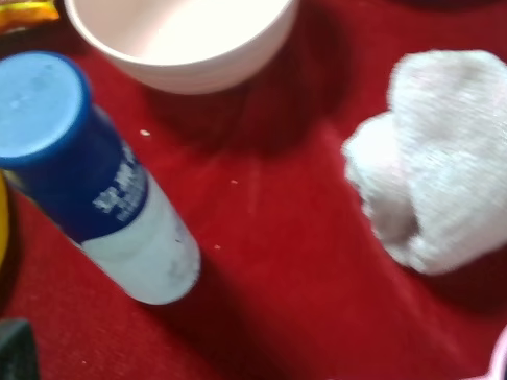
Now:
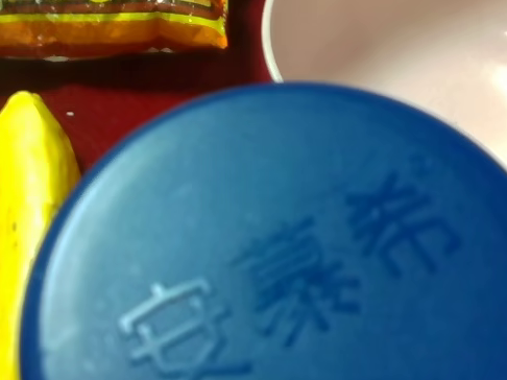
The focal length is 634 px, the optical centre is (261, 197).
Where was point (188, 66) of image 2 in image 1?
[39, 37]
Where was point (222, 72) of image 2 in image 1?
[62, 36]
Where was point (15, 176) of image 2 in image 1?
out of view
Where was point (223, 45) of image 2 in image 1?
[55, 17]
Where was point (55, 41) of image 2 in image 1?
out of view
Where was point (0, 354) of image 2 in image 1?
out of view
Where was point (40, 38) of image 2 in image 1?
out of view
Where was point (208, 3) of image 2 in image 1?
out of view
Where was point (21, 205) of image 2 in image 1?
out of view
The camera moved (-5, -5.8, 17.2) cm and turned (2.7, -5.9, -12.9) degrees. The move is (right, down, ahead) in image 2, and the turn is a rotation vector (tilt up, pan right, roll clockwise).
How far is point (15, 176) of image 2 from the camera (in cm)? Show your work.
Same point in image 1: out of view, so can't triangulate
Depth by eye ≈ 25.8 cm
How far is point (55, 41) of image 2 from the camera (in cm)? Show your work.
Same point in image 1: out of view, so can't triangulate
Depth by eye ≈ 30.8 cm
